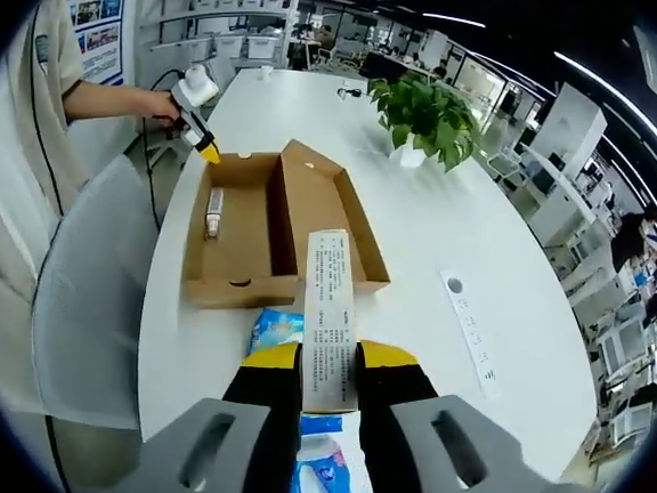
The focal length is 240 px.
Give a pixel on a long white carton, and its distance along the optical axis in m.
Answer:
(329, 317), 0.122 m

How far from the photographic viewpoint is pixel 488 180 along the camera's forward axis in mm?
859

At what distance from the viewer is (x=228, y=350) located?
0.997 feet

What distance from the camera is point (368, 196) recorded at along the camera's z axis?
58.0cm

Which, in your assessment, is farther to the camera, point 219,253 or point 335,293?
point 219,253

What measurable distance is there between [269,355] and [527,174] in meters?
4.950

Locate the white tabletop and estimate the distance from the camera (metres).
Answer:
[420,241], 0.523 metres

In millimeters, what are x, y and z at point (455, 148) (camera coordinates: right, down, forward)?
(356, -270, 565)

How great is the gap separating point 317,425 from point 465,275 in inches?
17.38

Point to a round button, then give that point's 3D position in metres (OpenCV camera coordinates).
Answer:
[454,285], at (0.271, 0.087, 0.463)

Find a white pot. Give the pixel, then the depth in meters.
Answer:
[408, 156], 0.694 meters

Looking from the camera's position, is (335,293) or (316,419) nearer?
(335,293)

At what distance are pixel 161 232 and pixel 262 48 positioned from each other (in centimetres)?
219.8

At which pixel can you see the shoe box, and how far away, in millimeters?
(273, 225), 458 millimeters

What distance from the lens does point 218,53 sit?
156.5cm

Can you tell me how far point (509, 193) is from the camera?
269.7 centimetres

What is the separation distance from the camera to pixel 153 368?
25.1 cm

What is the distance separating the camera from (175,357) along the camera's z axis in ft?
0.896

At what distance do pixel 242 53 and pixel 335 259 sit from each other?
2.571 m

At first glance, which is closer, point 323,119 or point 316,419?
point 316,419

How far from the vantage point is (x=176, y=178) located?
152.0cm

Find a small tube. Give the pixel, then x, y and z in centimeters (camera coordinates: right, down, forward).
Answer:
[211,210], at (-22.0, -6.6, 41.1)

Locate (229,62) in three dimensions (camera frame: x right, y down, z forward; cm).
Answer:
(-62.3, -114.5, 107.9)
